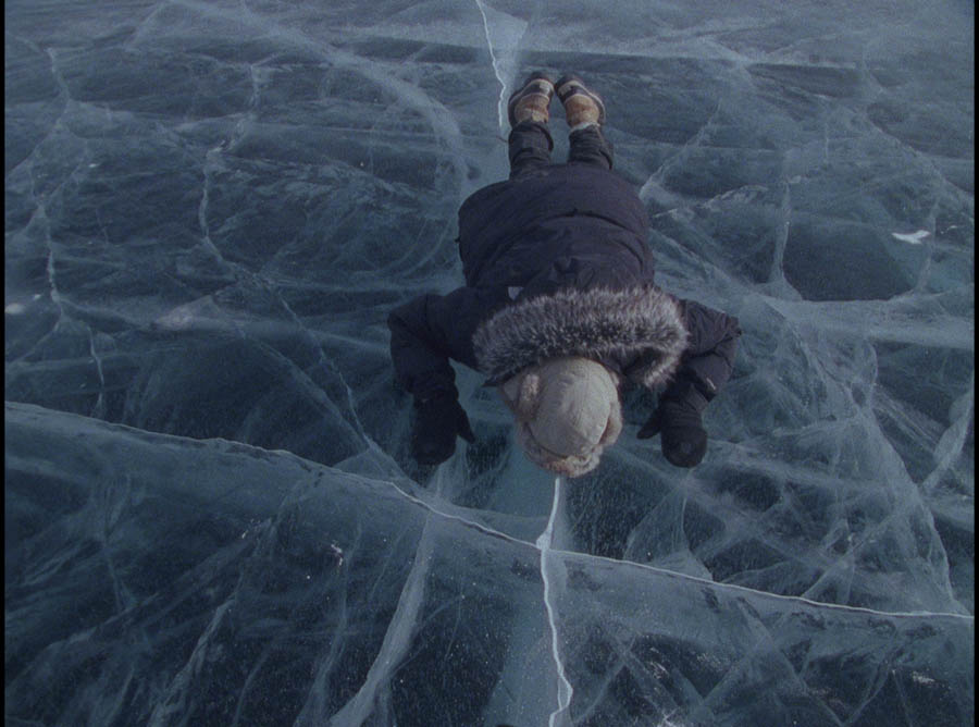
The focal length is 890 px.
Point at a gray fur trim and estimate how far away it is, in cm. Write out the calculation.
Pixel: (586, 332)
Endpoints: (473, 336), (684, 328)
Span in the image = sqrt((684 - 473)^2 + (336 - 328)^2) = 211 px
Real span ≈ 46.9 cm
Distance from the camera = focal length * real span / span in the image = 890 * 46.9 / 211 = 197.8 cm
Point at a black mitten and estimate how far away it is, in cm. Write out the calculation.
Pixel: (679, 430)
Endpoints: (671, 398), (688, 466)
Span in the image = sqrt((688 - 671)^2 + (466 - 398)^2) = 70 px
Real span ≈ 16.7 cm
Distance from the camera = focal length * real span / span in the image = 890 * 16.7 / 70 = 212.3 cm
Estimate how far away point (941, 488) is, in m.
2.219
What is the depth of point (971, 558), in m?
2.104
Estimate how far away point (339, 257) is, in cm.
270.1
